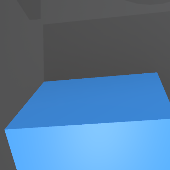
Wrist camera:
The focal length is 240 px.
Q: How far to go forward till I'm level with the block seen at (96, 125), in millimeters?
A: 15 millimeters or so.
